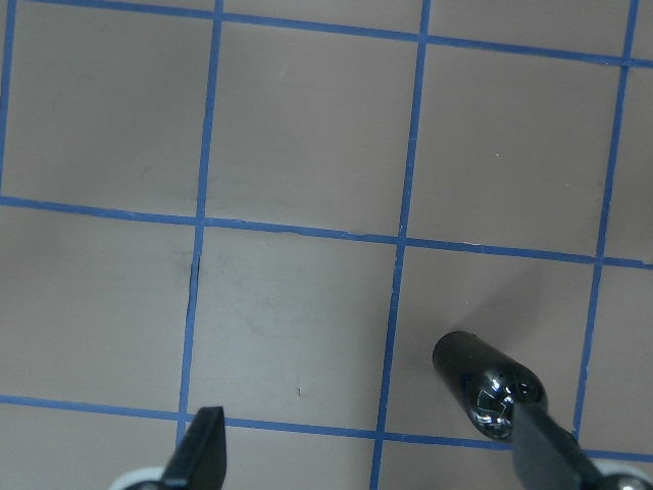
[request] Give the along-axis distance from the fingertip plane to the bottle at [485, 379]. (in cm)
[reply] Still 25.1 cm.
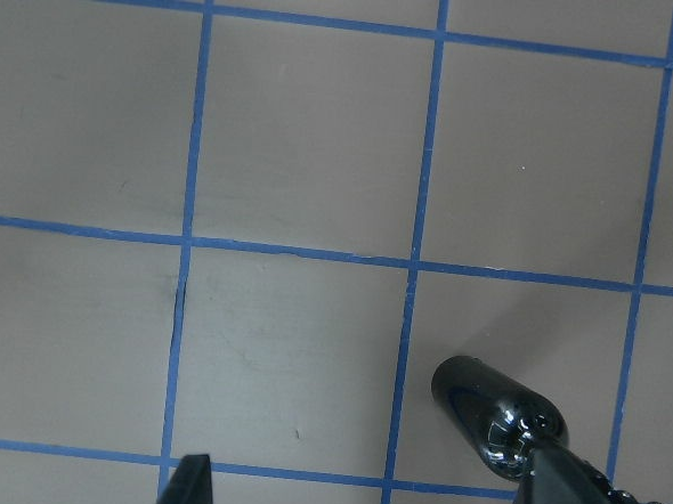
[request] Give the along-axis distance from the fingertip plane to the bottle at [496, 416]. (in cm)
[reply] Still 24.8 cm.
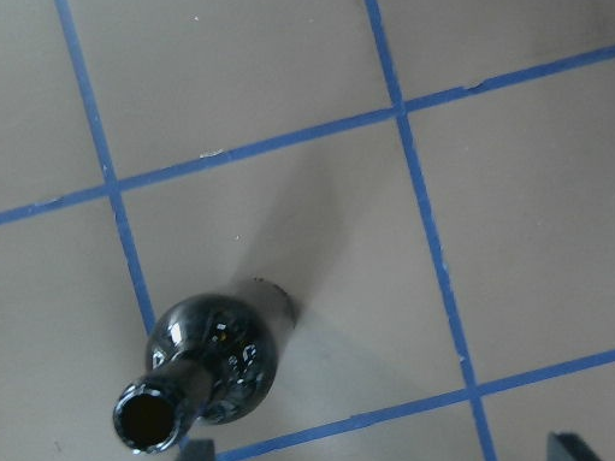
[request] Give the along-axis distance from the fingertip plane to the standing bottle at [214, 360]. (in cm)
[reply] Still 11.1 cm.
